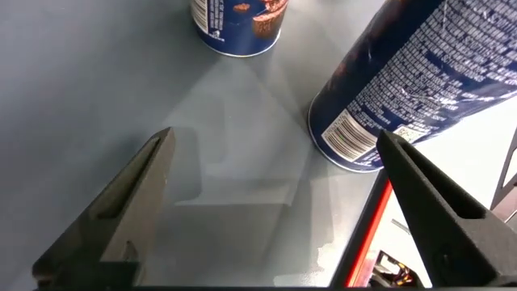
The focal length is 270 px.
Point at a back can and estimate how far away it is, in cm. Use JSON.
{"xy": [238, 23], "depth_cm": 16.5}
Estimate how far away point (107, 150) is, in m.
0.161
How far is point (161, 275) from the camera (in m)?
0.140
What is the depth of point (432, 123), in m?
0.110
